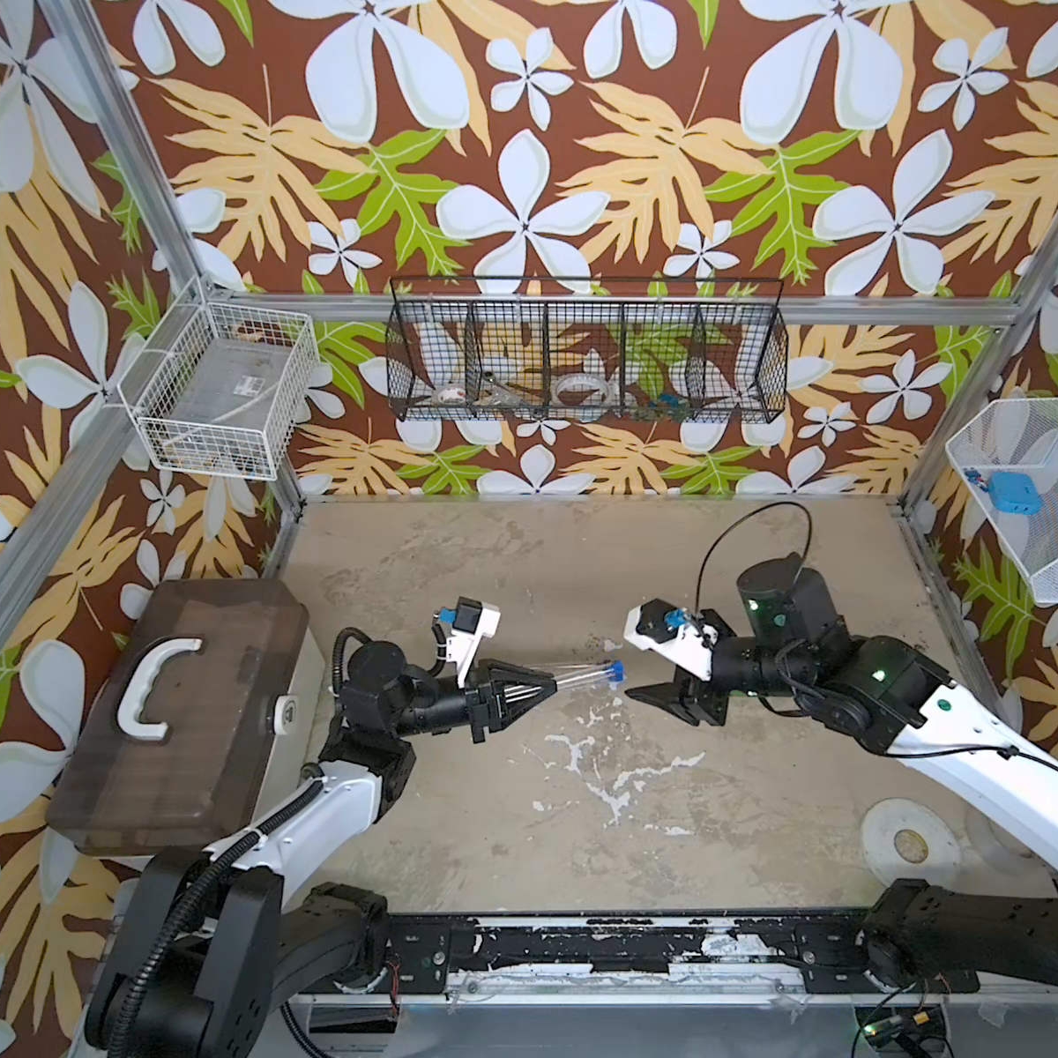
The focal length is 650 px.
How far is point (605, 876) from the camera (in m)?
0.82
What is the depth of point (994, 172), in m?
0.82
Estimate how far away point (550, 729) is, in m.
0.94
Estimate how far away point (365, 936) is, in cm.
65.7
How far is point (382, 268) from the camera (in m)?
0.92
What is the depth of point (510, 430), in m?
1.15
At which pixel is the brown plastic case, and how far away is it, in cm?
(175, 729), 72.2 cm
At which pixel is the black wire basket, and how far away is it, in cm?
(472, 350), 98.8 cm
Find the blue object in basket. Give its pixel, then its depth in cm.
(1011, 492), 87.1 cm
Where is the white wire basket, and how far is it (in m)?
(220, 390), 0.872 m
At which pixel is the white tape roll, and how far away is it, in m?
(899, 838), 0.838 m
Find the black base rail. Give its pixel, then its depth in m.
(450, 953), 0.758 m
